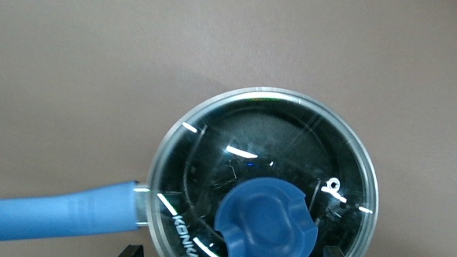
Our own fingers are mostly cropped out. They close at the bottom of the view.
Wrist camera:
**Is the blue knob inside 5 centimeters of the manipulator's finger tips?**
yes

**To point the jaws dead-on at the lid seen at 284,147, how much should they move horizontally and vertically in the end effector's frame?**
3.8 centimeters to the right, 4.2 centimeters up

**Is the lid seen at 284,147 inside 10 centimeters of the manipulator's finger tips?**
no

